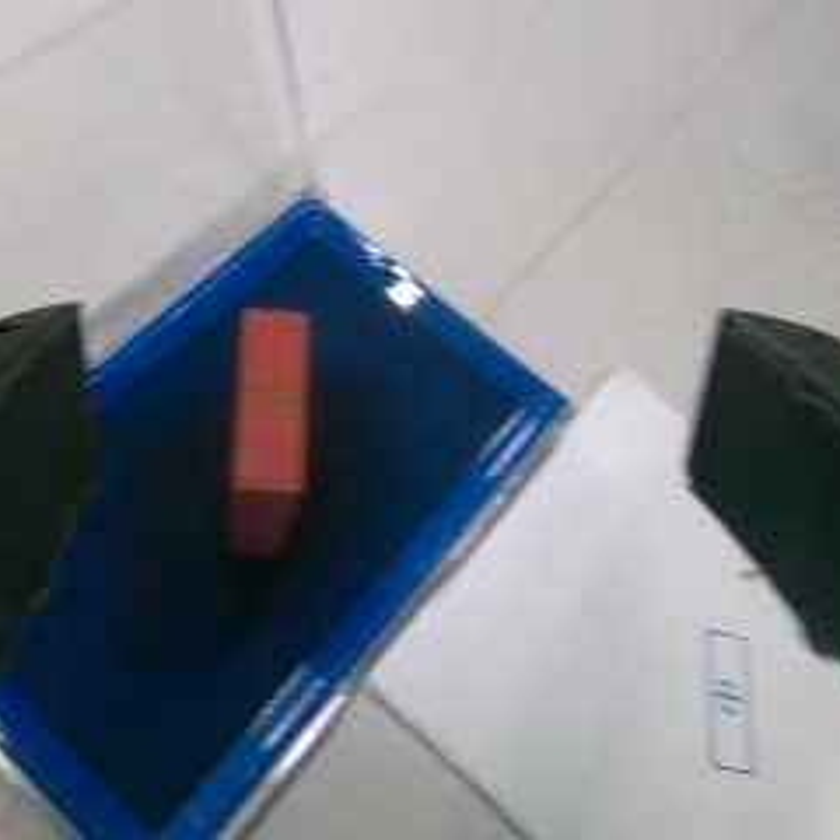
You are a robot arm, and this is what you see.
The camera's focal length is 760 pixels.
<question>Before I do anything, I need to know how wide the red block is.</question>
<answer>1.2 centimetres</answer>
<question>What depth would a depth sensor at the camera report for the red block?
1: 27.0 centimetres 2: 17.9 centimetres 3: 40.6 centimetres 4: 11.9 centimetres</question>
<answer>4</answer>
